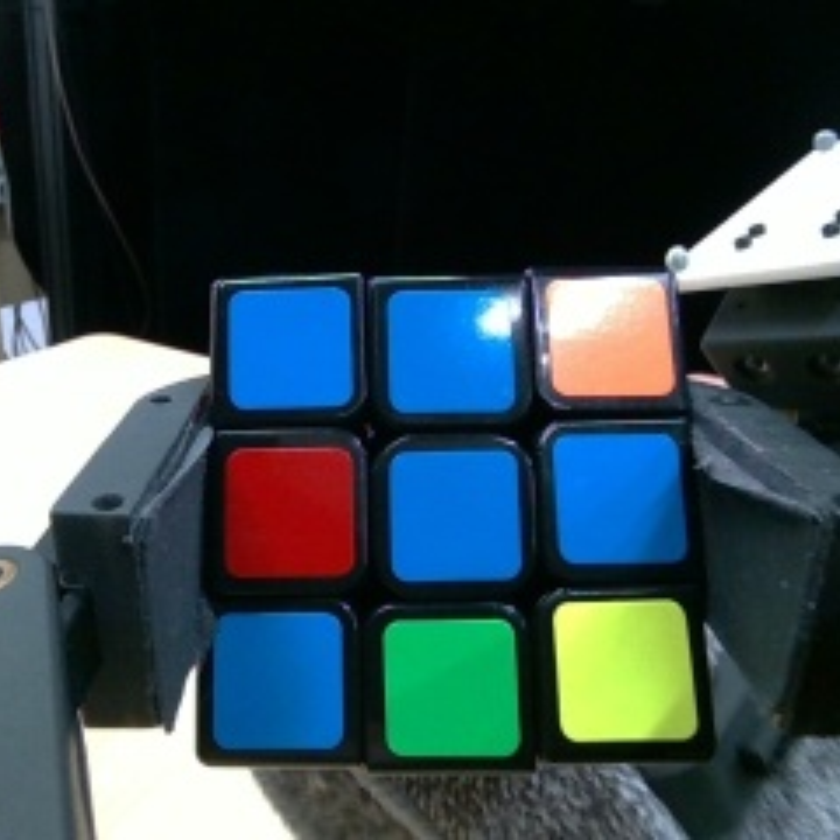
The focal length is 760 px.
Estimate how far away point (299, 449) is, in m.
0.096
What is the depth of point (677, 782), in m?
0.142
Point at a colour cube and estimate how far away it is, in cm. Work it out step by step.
Pixel: (453, 565)
Opposite edges: (456, 278), (456, 768)
Size in the image = 768 − 278 = 490 px
Actual size ≈ 6.0 cm
Distance = focal length × actual size ÷ size in the image = 760 × 6.0 ÷ 490 = 9.3 cm
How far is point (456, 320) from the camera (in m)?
0.098
